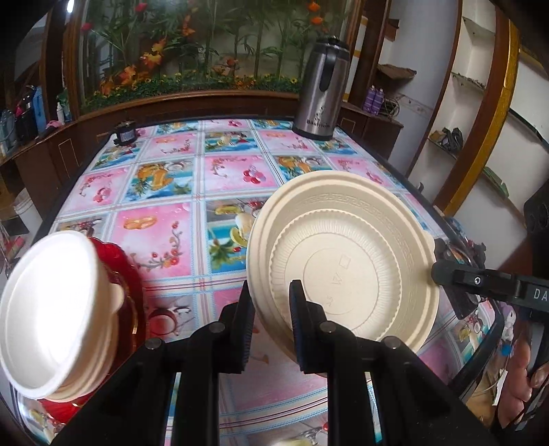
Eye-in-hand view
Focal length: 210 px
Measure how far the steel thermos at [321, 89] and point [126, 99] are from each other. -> 1153 millimeters
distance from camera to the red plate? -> 166 millimeters
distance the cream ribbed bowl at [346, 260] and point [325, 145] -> 456 millimeters
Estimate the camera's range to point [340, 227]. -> 173 millimeters
